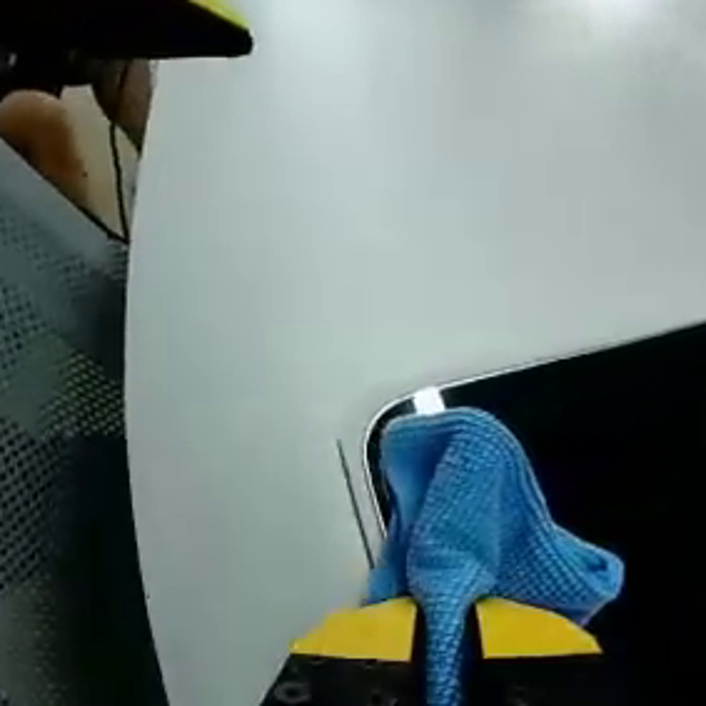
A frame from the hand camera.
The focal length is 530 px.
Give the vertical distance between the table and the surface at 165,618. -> 0 mm
